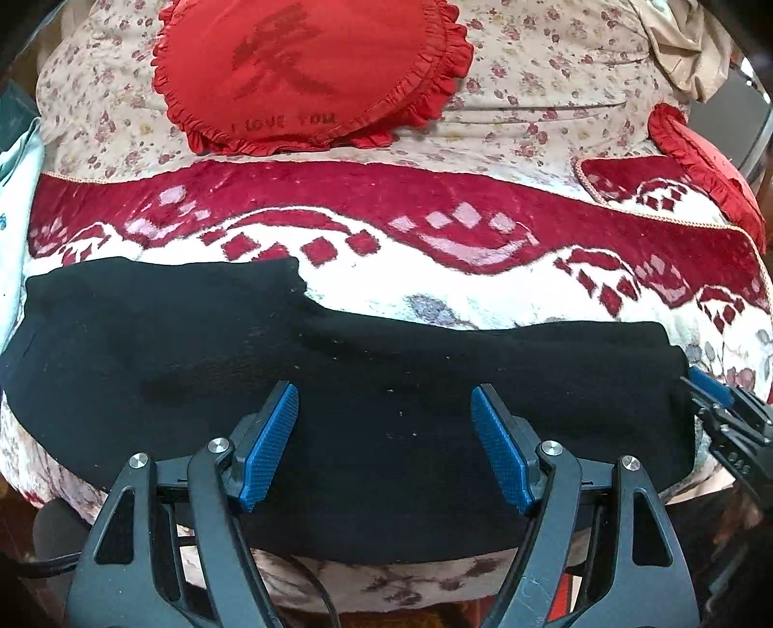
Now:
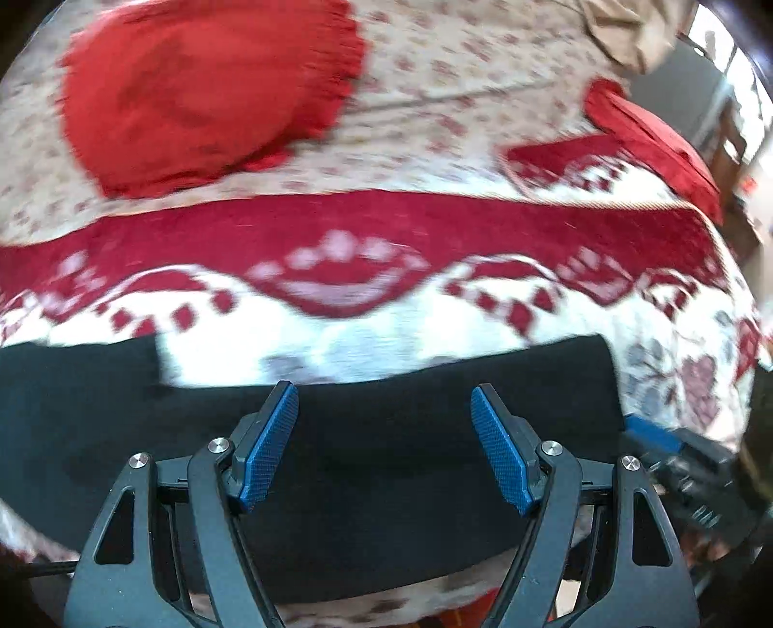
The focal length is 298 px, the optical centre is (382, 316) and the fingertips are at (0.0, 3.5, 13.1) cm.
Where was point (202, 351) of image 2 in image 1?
[342, 283]
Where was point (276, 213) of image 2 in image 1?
[402, 179]
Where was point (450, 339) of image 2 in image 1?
[563, 305]
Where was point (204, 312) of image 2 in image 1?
[342, 249]
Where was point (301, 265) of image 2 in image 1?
[435, 225]
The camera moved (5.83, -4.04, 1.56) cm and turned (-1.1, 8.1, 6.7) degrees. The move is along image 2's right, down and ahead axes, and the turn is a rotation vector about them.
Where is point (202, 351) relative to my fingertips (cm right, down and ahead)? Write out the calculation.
Match in image 1: (342, 283)
Lens distortion: too large to triangulate
Depth by eye ≈ 15.8 cm
Right of the camera ≈ -11.1 cm
Down from the camera ≈ 2.2 cm
Offset = (right, down, depth) − fingertips = (-11.1, 2.2, 15.8) − (0.0, 3.5, 13.1) = (-11.1, -1.3, 2.7) cm
Between the fingers? no
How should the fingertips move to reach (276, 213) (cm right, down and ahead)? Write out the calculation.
Match in image 1: (402, 179)
Lens distortion: too large to triangulate
Depth by eye ≈ 22.9 cm
Right of the camera ≈ -8.9 cm
Down from the camera ≈ -8.7 cm
Offset = (right, down, depth) − fingertips = (-8.9, -8.7, 22.9) − (0.0, 3.5, 13.1) = (-8.9, -12.2, 9.8) cm
Between the fingers? no
